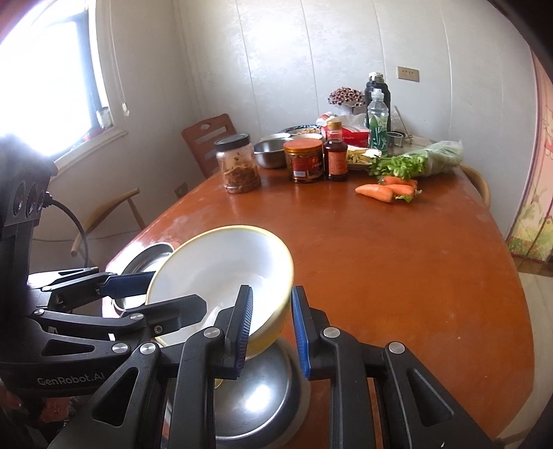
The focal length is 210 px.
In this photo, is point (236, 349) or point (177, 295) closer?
point (236, 349)

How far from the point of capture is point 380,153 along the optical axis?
56.0 cm

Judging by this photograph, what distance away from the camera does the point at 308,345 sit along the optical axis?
73 mm

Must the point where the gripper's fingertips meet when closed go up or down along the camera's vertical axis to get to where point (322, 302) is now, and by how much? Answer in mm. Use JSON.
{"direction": "down", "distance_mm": 49}

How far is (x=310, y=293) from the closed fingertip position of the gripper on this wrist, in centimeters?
15.8

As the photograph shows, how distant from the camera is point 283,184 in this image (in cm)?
53.8

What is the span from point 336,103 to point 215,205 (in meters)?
0.822

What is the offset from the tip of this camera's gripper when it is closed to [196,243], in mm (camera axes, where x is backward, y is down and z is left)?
(-44, -30, 66)

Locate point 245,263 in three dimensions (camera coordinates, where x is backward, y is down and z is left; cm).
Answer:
(-17.4, 2.2, 2.2)

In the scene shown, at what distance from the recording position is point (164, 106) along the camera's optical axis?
41.27 inches

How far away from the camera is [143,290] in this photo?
0.487 ft

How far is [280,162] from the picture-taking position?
60.9cm

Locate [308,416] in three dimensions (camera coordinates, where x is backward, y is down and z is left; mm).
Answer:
(-153, 178, -35)

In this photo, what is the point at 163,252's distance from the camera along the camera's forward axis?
0.336 metres

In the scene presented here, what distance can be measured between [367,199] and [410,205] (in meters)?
0.099

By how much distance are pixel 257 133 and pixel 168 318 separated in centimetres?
141.1

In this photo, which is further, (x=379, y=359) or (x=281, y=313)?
(x=281, y=313)

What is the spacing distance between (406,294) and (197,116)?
163.8 centimetres

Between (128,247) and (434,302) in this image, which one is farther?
(128,247)

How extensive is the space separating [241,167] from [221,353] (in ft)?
1.569

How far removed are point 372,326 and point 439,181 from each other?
0.500 meters

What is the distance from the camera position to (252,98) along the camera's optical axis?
114.8cm

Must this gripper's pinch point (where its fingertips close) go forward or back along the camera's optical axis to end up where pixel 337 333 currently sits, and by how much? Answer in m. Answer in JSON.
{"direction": "back", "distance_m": 0.052}

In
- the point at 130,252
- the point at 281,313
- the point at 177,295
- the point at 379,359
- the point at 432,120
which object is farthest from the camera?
the point at 432,120

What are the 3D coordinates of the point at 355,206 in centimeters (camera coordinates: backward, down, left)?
(-41.3, -6.1, -17.0)

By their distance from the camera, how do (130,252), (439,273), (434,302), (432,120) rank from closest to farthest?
(434,302) < (439,273) < (130,252) < (432,120)

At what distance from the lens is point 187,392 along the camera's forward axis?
0.047 meters
